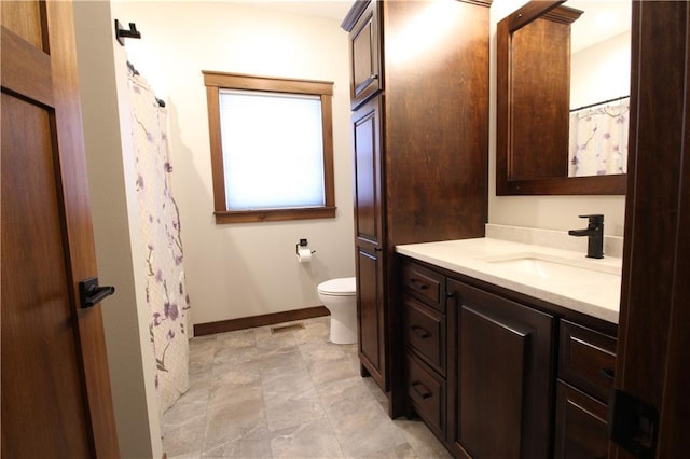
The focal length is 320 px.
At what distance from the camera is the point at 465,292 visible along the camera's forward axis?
1206 millimetres

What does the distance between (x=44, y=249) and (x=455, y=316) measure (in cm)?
125

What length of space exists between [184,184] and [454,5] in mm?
2303

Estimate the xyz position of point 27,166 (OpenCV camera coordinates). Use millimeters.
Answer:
(-614, -122, 623)

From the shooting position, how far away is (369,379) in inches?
82.4

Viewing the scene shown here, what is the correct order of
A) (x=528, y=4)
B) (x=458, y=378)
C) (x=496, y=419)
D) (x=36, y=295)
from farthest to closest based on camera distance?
1. (x=528, y=4)
2. (x=458, y=378)
3. (x=496, y=419)
4. (x=36, y=295)

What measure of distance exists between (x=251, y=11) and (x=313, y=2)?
0.53 metres

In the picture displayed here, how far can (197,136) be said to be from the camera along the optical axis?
2689mm

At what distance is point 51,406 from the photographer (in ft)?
2.13

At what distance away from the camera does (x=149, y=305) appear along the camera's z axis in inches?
61.7

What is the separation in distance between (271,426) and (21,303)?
1.44m

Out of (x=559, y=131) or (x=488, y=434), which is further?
(x=559, y=131)

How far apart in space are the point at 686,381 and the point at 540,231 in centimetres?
143

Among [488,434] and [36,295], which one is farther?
[488,434]

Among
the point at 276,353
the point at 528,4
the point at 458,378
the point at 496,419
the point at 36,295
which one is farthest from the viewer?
the point at 276,353

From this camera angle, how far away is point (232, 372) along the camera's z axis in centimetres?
222

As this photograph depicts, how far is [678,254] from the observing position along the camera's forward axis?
0.29 metres

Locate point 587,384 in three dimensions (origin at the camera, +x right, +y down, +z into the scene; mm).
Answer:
(599, 383, 798)

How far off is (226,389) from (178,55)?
8.32ft

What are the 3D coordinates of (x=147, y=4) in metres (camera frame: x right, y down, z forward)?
(-1.53, -1.74, 2.49)

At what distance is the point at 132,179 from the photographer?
128cm

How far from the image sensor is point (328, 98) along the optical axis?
3.01 meters

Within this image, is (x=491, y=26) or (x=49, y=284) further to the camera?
(x=491, y=26)
